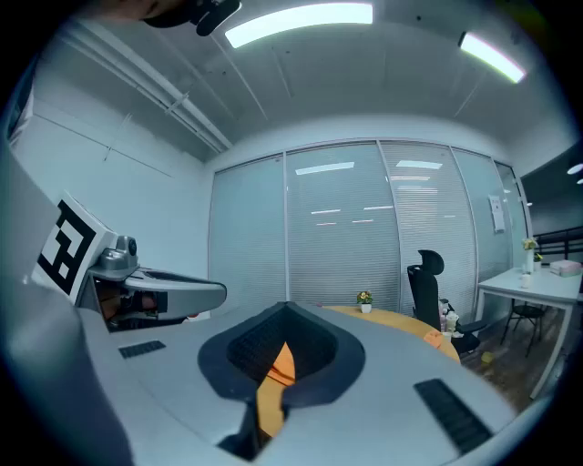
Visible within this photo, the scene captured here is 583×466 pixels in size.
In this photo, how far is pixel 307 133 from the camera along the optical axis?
1.434m

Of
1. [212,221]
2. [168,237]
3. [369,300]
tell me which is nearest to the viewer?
[369,300]

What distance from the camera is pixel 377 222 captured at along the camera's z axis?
3.804 ft

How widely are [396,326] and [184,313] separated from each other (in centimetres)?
93.4

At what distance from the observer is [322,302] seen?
121.2 centimetres

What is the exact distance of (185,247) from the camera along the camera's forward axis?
139.1 cm

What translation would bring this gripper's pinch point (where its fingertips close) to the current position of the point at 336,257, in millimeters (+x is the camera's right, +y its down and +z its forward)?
(452, 152, 1130)

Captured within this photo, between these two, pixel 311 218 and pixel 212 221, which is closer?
pixel 311 218

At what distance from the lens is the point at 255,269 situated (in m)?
1.410

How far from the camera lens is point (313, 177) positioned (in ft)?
4.503

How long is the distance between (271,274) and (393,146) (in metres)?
1.962

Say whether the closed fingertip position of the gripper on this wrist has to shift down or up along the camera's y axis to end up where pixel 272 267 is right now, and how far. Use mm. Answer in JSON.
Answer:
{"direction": "down", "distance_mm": 271}

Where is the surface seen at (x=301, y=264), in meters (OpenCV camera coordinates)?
(0.127, 0.285, 1.316)

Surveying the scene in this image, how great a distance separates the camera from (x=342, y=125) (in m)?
1.340

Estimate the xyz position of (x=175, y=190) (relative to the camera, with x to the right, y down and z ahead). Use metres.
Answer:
(-1.347, -0.531, 1.312)

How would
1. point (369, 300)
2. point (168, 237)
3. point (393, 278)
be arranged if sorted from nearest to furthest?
1. point (369, 300)
2. point (393, 278)
3. point (168, 237)

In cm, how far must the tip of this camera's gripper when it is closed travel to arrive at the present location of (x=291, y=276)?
127.0

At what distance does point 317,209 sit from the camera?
133.2 cm

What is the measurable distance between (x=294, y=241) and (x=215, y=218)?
106.6 centimetres

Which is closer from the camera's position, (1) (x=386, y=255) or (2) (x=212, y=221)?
(1) (x=386, y=255)

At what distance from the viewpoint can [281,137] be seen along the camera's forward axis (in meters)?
1.511

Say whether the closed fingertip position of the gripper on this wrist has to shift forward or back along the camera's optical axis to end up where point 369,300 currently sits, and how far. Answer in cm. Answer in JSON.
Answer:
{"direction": "forward", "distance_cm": 70.0}

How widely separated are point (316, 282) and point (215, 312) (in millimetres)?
1323

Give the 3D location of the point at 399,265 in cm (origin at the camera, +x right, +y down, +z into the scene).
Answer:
(102.5, 27.9, 105.8)

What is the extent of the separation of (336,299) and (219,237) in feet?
4.866

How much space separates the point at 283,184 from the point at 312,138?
2.208 feet
